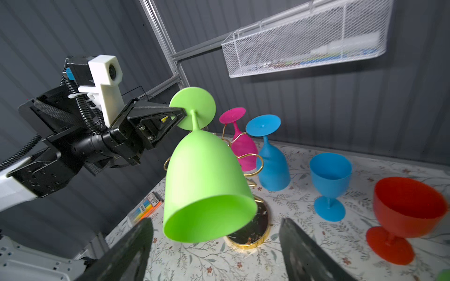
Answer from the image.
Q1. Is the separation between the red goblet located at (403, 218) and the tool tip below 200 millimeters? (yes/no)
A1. No

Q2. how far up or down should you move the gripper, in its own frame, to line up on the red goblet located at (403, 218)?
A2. 141 millimeters down

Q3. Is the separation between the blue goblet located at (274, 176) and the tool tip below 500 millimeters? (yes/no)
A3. Yes

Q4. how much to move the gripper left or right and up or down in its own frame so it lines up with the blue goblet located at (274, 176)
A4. 142 millimeters to the right, 162 millimeters down

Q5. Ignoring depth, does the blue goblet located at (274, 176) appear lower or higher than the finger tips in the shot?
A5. Higher

